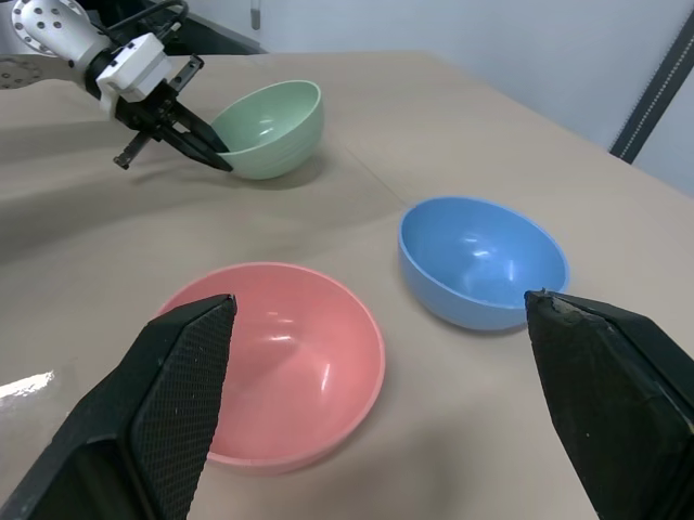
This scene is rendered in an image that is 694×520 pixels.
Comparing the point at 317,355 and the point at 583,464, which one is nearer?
the point at 583,464

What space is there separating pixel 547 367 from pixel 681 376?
0.029m

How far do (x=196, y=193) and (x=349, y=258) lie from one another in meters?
0.163

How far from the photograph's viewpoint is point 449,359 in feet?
1.002

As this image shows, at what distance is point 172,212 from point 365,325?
0.738ft

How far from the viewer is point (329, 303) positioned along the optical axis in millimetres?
279

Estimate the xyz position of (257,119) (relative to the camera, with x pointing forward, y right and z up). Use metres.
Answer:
(0.460, -0.090, 0.151)

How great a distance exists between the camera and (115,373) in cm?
6.7

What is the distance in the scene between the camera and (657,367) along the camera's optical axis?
0.206 feet

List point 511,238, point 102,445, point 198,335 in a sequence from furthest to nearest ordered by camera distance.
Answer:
point 511,238
point 198,335
point 102,445

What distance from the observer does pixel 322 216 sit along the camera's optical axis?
41.1 cm

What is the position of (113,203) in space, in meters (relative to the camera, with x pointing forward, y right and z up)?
(0.384, -0.206, 0.051)

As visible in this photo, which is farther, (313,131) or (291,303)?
(313,131)

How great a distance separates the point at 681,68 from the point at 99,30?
822 millimetres

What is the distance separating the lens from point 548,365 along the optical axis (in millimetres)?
89

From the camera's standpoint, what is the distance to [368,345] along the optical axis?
0.254 meters

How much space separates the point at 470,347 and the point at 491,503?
0.352 feet

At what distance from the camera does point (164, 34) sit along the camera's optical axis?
1.145 feet

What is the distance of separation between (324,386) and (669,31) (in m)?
0.829

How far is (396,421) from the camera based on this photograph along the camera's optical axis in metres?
0.265

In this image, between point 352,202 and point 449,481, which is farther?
point 352,202

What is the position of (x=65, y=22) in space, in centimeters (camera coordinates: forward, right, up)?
(33.6, -21.9, 19.0)

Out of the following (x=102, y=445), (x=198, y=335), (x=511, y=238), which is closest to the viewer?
(x=102, y=445)
